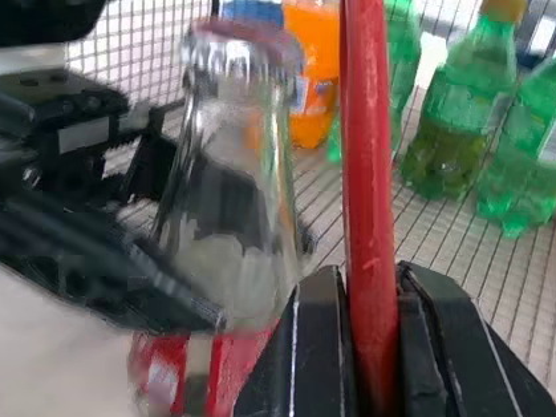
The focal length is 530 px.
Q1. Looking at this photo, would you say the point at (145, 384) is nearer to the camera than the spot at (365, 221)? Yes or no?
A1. no

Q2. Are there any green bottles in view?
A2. Yes, there are green bottles in the background.

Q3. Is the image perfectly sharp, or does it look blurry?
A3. The image looks somewhat blurry, including on the clear bottle up close.

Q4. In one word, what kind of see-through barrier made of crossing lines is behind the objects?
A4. Mesh

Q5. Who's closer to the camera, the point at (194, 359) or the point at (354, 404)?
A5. the point at (354, 404)

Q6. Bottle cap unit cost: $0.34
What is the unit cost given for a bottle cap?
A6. The unit cost given for a bottle cap is $0.34.

